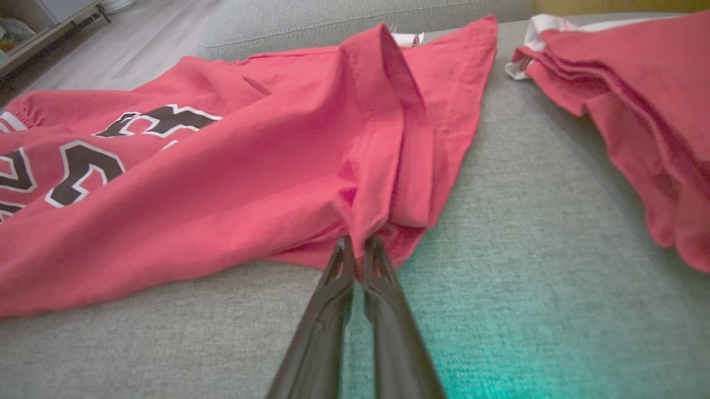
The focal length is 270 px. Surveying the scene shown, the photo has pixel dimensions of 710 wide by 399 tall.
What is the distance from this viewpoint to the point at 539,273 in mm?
96

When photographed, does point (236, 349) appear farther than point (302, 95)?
No

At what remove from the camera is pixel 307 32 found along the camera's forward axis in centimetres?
40.0

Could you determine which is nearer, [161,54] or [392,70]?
[392,70]

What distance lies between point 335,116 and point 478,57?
0.354 feet

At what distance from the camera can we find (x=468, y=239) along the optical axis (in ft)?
0.349

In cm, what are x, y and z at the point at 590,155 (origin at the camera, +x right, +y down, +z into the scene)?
(10.9, -3.0, 12.3)

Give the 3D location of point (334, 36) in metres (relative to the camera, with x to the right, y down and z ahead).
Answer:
(-0.031, -0.274, 0.398)

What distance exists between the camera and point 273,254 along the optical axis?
11.0 centimetres

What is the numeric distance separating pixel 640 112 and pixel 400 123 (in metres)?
0.085

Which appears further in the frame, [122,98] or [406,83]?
[122,98]

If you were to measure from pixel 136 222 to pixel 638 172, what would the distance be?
0.199 m

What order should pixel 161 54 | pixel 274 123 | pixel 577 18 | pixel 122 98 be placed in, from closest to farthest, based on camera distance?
pixel 274 123, pixel 122 98, pixel 577 18, pixel 161 54

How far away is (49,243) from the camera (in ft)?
0.342

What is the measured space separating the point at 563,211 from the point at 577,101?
0.054m

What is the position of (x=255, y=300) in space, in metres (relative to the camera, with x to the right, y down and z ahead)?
(-0.038, 0.030, 0.104)

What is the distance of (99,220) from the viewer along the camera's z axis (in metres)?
0.107

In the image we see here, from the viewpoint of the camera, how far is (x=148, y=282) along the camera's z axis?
111mm

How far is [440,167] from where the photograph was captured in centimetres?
11.9

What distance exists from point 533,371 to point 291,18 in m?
0.501

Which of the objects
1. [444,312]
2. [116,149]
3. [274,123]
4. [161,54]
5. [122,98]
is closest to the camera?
[444,312]

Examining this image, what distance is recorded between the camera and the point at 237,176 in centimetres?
11.8

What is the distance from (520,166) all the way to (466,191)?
30 mm
